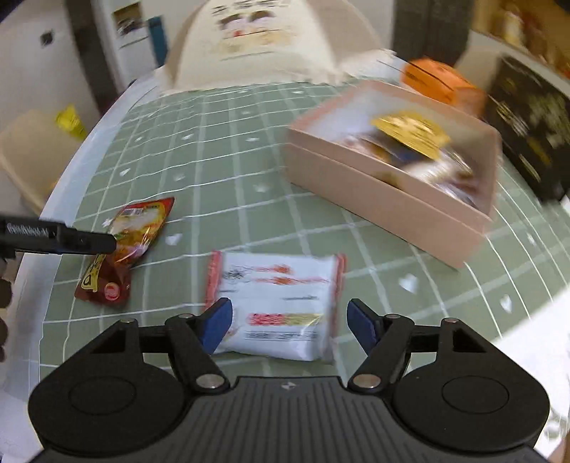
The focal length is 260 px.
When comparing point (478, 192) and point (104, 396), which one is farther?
point (478, 192)

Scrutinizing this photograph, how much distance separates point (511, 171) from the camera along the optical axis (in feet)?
0.95

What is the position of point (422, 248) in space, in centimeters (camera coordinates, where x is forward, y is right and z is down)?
(21.6, 11.9, 0.9)

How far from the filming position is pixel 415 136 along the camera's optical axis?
25.4cm

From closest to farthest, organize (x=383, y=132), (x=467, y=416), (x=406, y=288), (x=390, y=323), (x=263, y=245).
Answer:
(x=467, y=416)
(x=390, y=323)
(x=406, y=288)
(x=263, y=245)
(x=383, y=132)

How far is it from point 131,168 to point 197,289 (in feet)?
0.79

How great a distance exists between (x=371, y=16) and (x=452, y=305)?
212.6 cm

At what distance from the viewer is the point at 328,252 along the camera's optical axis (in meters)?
0.22

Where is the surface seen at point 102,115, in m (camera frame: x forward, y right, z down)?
(2.453, -2.321, -1.536)

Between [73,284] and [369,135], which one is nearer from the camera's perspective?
[73,284]

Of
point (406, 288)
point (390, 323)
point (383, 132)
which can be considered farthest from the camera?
point (383, 132)

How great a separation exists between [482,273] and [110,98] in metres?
4.07

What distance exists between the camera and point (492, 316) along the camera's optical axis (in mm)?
171

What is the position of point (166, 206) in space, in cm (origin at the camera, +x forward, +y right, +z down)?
(25.0, -12.4, -3.3)

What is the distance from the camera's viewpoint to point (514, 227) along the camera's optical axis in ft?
0.74

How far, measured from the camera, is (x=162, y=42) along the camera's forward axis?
69.4 centimetres

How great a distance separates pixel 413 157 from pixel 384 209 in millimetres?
94

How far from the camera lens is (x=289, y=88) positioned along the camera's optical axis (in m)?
0.45

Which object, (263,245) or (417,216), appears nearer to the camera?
(417,216)

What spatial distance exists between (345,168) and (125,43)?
162.68 inches

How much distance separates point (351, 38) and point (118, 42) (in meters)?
3.80

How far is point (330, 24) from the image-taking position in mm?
504

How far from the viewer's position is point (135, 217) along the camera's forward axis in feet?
0.79
